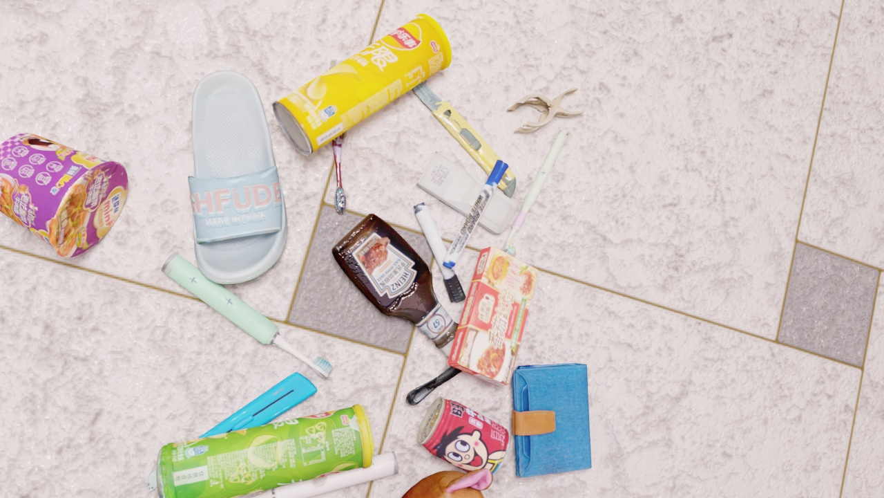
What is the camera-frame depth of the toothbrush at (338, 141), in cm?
76.2
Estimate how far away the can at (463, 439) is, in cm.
74.5
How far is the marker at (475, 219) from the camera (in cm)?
76.9
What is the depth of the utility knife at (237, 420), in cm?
71.3
